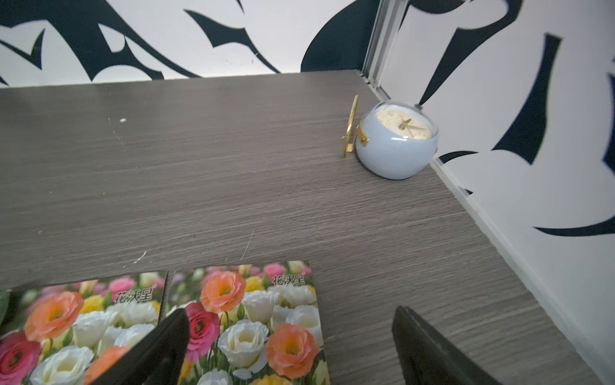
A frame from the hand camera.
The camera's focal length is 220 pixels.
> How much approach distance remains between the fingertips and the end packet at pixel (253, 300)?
2.1 inches.
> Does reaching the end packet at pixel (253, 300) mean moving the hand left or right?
Going by the photo, left.
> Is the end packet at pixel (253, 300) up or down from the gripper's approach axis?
It's down.
